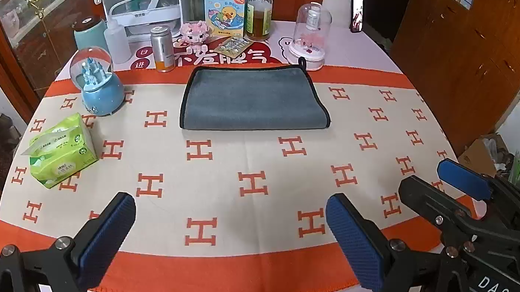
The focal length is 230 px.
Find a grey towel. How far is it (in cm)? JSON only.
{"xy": [253, 98], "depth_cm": 47.7}
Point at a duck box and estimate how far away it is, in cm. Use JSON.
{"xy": [226, 7], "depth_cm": 60.1}
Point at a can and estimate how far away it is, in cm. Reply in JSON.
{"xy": [162, 49], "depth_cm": 50.6}
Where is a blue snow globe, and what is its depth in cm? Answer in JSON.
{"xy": [98, 81], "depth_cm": 41.4}
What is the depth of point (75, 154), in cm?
33.6
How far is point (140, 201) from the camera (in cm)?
34.3
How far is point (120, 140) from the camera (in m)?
0.418
